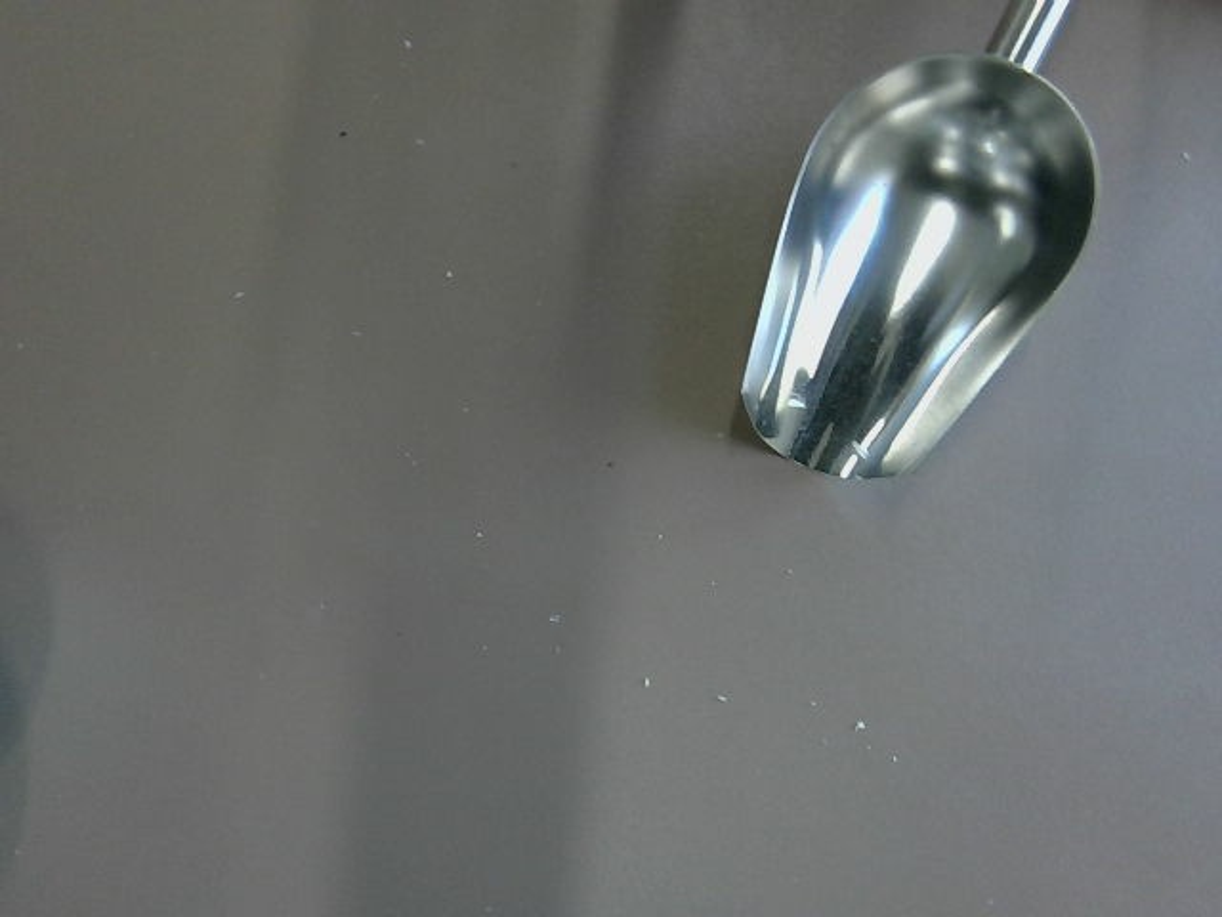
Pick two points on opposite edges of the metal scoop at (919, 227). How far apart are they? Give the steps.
Real span ≈ 9.7 cm
Edges: (796, 182), (1064, 280)
Apparent span = sqrt((1064 - 796)^2 + (280 - 182)^2) = 285 px
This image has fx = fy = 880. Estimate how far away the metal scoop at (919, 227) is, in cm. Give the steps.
Distance = focal length * real span / apparent span = 880 * 9.7 / 285 = 30.0 cm
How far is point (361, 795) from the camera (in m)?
0.34
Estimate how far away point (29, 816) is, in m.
0.35
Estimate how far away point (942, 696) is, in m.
0.33
